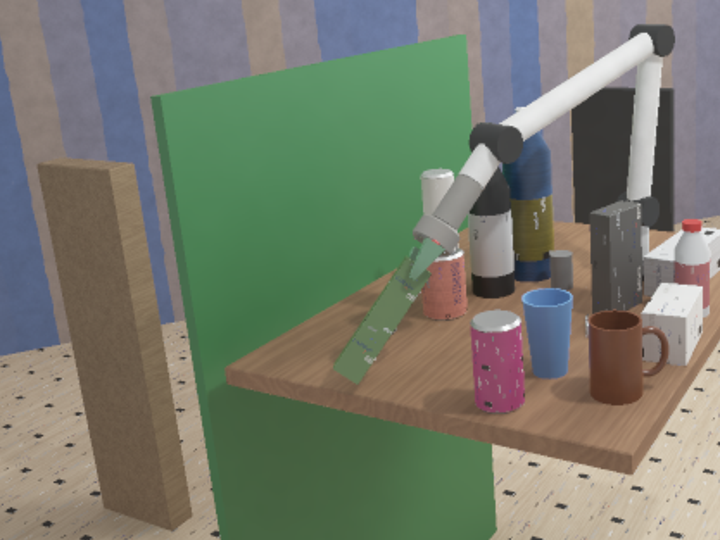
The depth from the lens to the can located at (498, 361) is 1.1 m.
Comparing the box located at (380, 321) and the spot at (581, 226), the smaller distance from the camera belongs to the box located at (380, 321).
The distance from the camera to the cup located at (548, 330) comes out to 1.2 m.
